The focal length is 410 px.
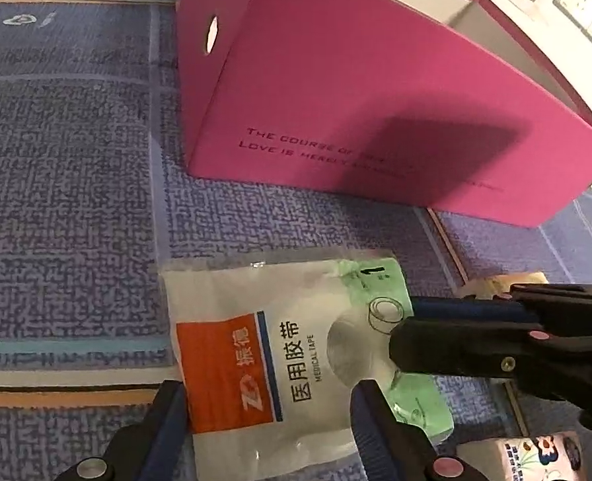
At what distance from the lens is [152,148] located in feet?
0.588

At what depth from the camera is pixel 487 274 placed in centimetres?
23.3

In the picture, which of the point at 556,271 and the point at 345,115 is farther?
the point at 556,271

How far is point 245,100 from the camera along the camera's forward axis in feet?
0.491

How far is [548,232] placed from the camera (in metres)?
0.322

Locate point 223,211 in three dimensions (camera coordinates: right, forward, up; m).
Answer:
(-0.031, 0.174, 0.013)

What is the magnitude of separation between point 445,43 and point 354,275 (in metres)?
0.098

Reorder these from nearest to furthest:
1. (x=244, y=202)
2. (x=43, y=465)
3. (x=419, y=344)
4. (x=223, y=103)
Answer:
1. (x=43, y=465)
2. (x=419, y=344)
3. (x=223, y=103)
4. (x=244, y=202)

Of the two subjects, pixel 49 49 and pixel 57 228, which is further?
pixel 49 49

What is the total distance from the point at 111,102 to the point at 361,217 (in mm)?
144

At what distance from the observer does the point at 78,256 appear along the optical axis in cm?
13.2

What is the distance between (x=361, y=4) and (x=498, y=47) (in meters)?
0.304

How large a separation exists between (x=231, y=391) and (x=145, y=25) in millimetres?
261

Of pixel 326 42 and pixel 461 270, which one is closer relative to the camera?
pixel 326 42

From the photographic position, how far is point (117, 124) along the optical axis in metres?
0.179

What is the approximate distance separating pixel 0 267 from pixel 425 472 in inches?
5.63

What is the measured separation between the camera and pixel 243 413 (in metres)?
0.111

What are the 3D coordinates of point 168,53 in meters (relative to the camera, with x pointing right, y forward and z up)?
(-0.080, 0.236, 0.124)

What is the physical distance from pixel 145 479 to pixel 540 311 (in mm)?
159

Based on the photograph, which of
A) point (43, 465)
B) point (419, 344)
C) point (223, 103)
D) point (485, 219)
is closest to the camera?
point (43, 465)

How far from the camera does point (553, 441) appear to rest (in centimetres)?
14.1

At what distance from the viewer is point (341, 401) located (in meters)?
0.115

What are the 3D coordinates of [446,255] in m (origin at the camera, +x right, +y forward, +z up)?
(0.087, 0.225, -0.007)
